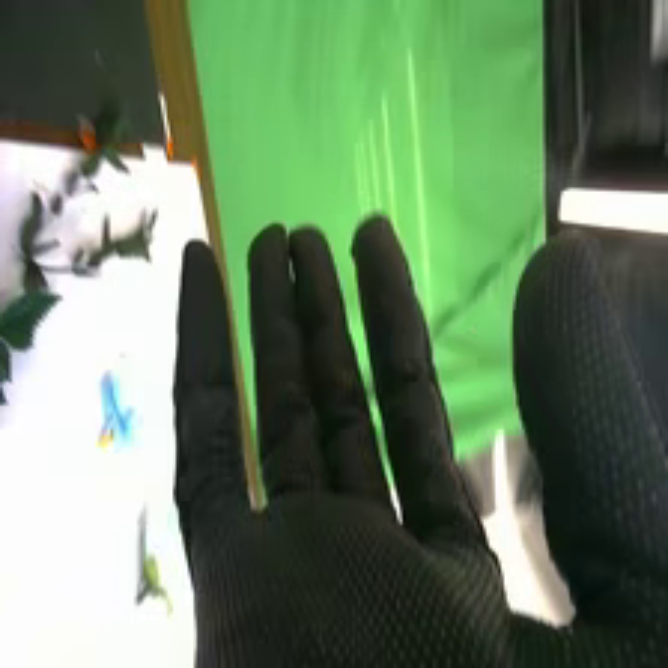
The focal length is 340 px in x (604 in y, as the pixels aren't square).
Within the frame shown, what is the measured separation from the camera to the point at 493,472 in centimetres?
323.9

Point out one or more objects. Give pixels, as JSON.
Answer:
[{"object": "bright white bar", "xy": [615, 210]}]

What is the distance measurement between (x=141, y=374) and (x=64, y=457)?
7.7 cm

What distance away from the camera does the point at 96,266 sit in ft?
0.756

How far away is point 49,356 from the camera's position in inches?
7.40

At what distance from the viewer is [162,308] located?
305 millimetres

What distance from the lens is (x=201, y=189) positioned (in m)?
0.429

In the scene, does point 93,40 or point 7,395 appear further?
point 93,40

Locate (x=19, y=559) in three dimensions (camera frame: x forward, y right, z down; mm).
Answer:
(164, -156, 63)

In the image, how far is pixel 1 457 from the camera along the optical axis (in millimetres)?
161

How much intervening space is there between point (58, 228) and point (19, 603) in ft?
0.385

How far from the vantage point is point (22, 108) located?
0.614ft

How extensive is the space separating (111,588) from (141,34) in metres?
0.278

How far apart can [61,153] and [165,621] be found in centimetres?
19.9

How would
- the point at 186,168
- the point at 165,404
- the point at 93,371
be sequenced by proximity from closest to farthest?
the point at 93,371 < the point at 165,404 < the point at 186,168

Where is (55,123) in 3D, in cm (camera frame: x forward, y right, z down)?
(20.8, -17.6, -7.3)

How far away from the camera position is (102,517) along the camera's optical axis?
8.39 inches

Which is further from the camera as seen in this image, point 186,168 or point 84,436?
point 186,168
